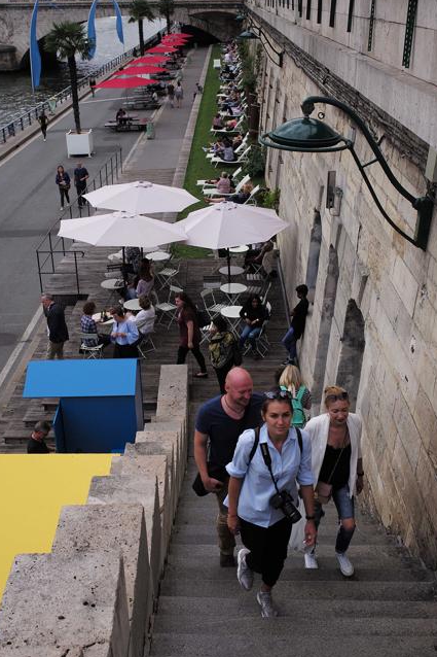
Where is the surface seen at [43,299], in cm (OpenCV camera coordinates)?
(-313, -52, 1257)

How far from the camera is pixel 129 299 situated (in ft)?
47.2

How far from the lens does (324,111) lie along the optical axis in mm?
9717

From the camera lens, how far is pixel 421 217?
16.8 feet

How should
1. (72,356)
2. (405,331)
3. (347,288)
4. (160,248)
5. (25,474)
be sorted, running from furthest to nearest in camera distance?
(160,248)
(72,356)
(347,288)
(405,331)
(25,474)

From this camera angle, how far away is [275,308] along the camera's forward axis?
14.3 m

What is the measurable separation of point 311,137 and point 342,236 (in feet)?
12.1

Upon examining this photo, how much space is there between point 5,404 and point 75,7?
64042 millimetres

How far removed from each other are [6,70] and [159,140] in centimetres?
4333

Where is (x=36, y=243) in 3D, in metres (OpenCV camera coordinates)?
(-5.01, -2.33, 19.33)

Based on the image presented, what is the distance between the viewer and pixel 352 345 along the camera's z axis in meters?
8.51

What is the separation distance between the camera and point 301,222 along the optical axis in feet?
41.7

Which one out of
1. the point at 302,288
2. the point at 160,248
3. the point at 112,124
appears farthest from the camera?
the point at 112,124

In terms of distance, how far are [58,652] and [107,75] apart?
52.6 meters

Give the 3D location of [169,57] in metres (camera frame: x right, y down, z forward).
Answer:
(-3.48, -19.06, 49.81)

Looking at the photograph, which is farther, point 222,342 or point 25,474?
point 222,342

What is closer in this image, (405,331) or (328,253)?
(405,331)

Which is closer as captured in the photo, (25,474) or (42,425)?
(25,474)

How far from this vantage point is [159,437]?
706 centimetres

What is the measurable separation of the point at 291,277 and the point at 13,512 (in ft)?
33.0

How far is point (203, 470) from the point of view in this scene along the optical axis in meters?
4.83

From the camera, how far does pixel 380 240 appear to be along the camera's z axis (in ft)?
21.8

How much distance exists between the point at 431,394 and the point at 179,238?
849 centimetres
